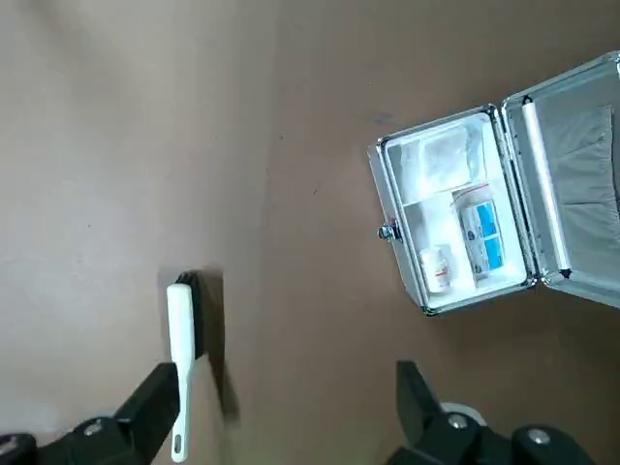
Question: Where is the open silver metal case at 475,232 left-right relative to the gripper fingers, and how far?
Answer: 23.1 centimetres right.

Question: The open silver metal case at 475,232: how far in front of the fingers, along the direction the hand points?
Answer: I'd say 36.1 centimetres.

